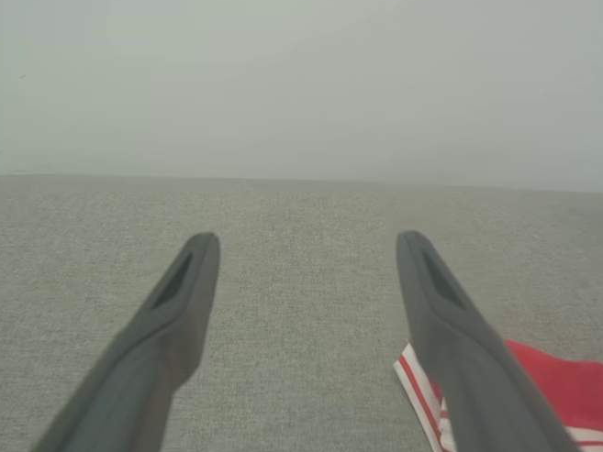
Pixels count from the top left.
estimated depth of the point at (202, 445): 22.3 centimetres.
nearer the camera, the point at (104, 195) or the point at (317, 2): The point at (104, 195).
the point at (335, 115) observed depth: 64.0 centimetres.
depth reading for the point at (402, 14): 56.5 centimetres.
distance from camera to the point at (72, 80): 61.1 centimetres.
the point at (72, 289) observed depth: 30.8 centimetres.
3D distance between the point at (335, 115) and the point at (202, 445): 50.4 centimetres.
